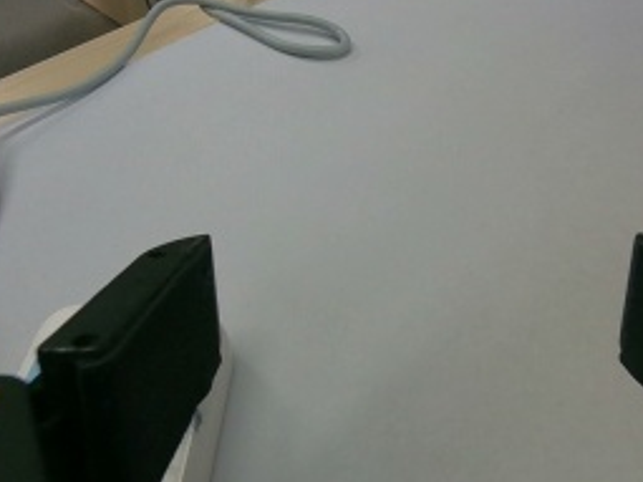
The range from the camera to the spot at pixel (248, 432) is 21.6 cm.
Of the spot at pixel (21, 188) and the spot at pixel (485, 392), the one with the larger depth is the spot at pixel (21, 188).
The spot at pixel (258, 177) lies at roughly 31.1 cm from the camera.
Seen from the camera, of the spot at pixel (218, 382) and the spot at pixel (450, 76) the further one is the spot at pixel (450, 76).
The spot at pixel (427, 89) has a depth from the camera of 35.2 cm.
A string stretched from the spot at pixel (248, 432) to the spot at pixel (427, 89) would measure 24.0 cm.
